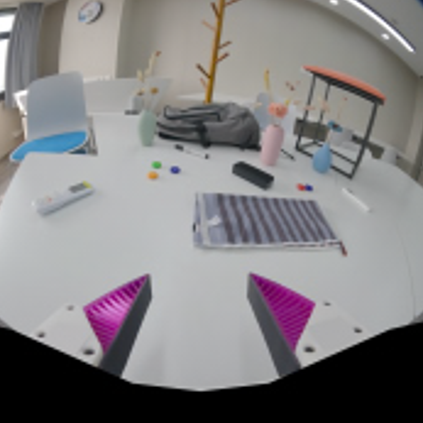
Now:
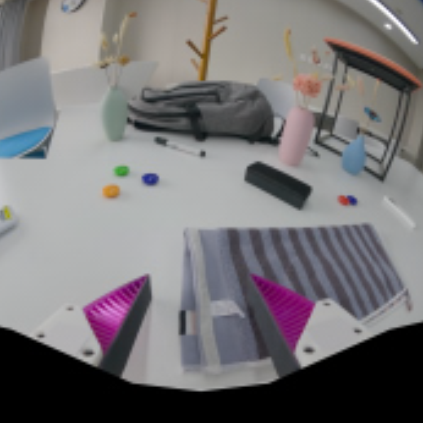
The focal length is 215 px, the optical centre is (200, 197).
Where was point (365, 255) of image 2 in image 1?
[304, 215]
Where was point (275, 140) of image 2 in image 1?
[260, 147]
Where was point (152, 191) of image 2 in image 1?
[177, 177]
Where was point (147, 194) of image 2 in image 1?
[174, 178]
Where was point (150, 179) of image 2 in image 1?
[175, 170]
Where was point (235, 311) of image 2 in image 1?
[218, 224]
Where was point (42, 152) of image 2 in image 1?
[85, 151]
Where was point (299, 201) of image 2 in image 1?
[264, 184]
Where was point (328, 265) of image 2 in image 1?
[274, 215]
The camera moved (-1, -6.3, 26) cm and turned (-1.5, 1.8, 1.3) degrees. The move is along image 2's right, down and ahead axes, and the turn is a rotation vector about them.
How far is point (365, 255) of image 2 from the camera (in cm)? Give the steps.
Same point in image 1: (304, 215)
Lens distortion: too large to triangulate
Depth: about 25.2 cm
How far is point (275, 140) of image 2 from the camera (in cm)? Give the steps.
Same point in image 1: (260, 147)
Lens distortion: too large to triangulate
Depth: about 64.4 cm
